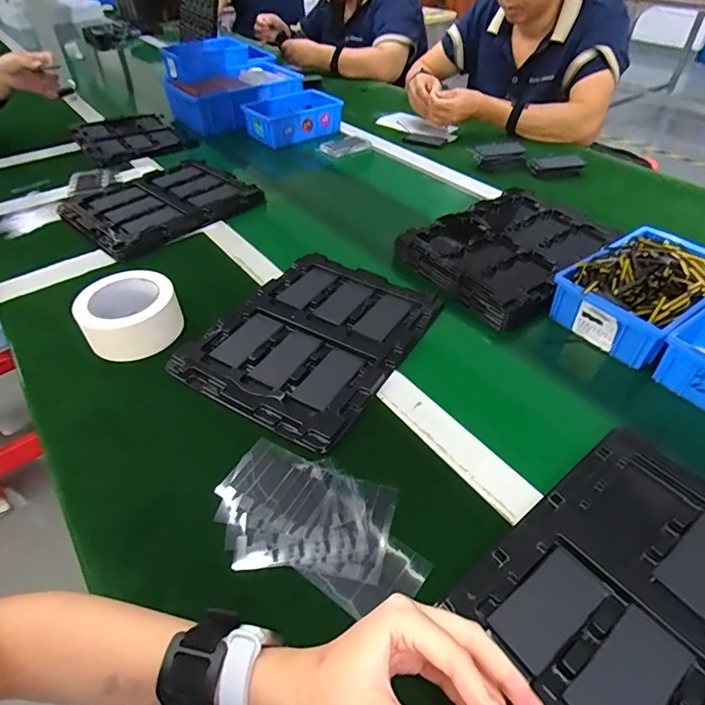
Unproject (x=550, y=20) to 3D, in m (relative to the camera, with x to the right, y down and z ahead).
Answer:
(0.450, -0.754, 1.058)

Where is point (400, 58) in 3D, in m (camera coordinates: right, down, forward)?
(0.143, -0.869, 1.379)

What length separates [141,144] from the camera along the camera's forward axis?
3.142 feet

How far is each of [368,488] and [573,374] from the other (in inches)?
13.15

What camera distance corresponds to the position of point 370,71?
1350 mm

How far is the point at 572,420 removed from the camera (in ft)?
2.055

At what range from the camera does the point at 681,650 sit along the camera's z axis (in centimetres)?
31.7

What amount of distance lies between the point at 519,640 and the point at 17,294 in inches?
28.37

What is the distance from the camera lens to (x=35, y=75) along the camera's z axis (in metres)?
0.872

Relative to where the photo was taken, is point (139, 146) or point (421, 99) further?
point (421, 99)

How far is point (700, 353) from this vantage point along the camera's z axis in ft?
1.511

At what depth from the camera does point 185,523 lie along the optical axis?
15.97 inches

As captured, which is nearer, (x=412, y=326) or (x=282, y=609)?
(x=282, y=609)

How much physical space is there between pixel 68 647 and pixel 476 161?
3.099ft

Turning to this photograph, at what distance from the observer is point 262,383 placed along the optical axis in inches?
19.97

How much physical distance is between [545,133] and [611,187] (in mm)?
264

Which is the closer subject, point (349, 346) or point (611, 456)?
point (611, 456)

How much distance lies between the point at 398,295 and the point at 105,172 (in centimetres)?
65.4

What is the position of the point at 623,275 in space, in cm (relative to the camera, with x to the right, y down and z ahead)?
(31.1, -8.8, 53.5)

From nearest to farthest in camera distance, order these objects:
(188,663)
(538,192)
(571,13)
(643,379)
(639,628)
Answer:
(188,663), (639,628), (643,379), (538,192), (571,13)

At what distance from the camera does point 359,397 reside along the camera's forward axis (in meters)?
0.491

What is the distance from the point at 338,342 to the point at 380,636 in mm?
343

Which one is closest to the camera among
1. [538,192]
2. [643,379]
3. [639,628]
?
[639,628]
